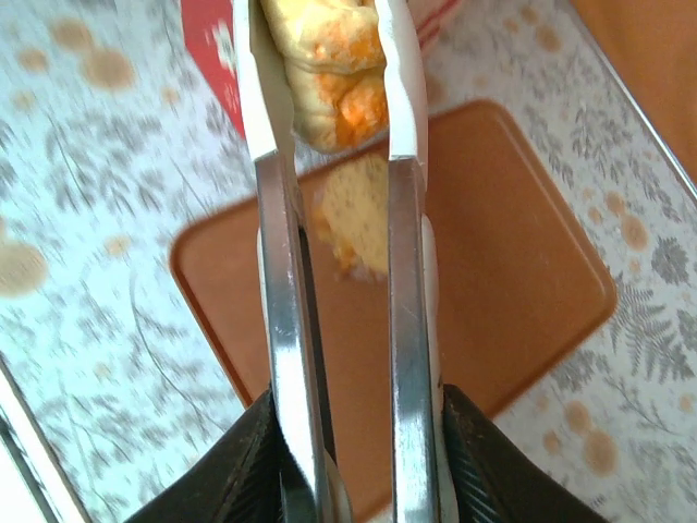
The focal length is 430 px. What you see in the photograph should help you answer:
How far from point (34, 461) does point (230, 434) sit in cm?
29.9

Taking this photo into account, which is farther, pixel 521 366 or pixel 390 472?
pixel 521 366

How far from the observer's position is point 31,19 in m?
0.35

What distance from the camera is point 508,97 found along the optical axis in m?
0.48

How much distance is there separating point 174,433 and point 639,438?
439 mm

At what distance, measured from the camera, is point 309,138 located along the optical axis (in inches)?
4.92

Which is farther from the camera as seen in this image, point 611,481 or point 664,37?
point 664,37

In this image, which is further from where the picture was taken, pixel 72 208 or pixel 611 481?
pixel 611 481

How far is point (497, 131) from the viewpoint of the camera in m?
0.46

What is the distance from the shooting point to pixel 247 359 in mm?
330

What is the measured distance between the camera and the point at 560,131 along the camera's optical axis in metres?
0.49

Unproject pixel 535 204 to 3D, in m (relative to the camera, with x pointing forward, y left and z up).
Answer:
(0.449, -0.197, 0.065)

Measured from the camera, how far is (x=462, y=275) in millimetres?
402

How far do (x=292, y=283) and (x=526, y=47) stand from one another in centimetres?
55.1

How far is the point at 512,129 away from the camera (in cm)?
46.5

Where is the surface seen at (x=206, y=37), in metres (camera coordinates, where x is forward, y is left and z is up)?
(0.332, 0.114, 0.180)

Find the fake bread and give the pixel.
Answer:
(332, 76)

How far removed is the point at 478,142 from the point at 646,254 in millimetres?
241
